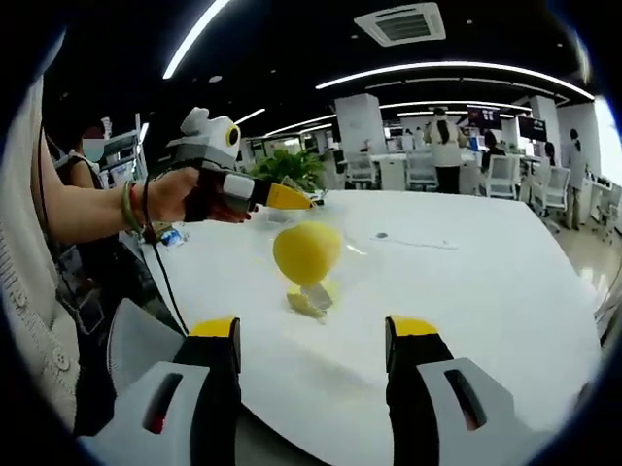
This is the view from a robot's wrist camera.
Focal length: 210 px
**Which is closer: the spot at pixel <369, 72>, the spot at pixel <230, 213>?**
Depth-wise, of the spot at pixel <369, 72> and the spot at pixel <230, 213>, the nearer is the spot at pixel <230, 213>.

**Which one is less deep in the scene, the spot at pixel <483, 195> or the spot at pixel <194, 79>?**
Comparing how far the spot at pixel <483, 195> and the spot at pixel <194, 79> are from the camera, the nearer is the spot at pixel <483, 195>.

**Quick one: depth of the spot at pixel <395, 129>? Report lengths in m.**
The spot at pixel <395, 129> lies at roughly 5.30 m from the camera.

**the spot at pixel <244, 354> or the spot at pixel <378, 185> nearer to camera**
Looking at the spot at pixel <244, 354> and the spot at pixel <378, 185>, what sits nearer the lens is the spot at pixel <244, 354>.

